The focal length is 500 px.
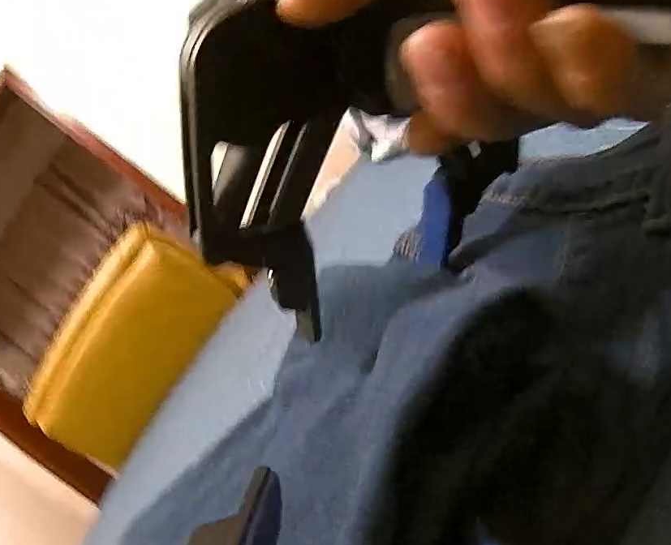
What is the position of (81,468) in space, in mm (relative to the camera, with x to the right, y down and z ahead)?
(-1540, 1094, 2549)

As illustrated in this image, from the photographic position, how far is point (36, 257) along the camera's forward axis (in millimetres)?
3707

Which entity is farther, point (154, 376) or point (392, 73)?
point (154, 376)

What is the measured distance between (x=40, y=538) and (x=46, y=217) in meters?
2.610

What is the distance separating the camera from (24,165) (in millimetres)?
3509

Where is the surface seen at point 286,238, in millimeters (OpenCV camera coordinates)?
(-20, -14, 199)

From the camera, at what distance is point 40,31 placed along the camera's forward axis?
2.008 m

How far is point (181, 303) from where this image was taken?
5.548 ft

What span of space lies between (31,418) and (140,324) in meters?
0.640

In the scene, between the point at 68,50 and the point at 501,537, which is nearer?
the point at 501,537

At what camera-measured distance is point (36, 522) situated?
6.672ft

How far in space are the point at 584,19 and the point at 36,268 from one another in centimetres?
446.0

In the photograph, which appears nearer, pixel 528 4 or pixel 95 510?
pixel 528 4

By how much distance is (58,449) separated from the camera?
2520 millimetres

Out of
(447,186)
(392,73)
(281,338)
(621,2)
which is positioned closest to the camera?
(621,2)

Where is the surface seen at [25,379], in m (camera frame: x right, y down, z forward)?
(-2.706, 0.809, 3.686)

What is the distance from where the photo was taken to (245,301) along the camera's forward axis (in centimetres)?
156.8

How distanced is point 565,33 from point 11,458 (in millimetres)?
3118

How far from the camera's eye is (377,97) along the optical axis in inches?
5.89

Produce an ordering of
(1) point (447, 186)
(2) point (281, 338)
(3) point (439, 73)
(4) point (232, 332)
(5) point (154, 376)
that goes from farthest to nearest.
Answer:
(5) point (154, 376)
(4) point (232, 332)
(2) point (281, 338)
(1) point (447, 186)
(3) point (439, 73)

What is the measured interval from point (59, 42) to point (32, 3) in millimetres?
310

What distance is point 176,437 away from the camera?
3.139ft

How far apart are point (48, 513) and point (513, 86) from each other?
289.4 cm
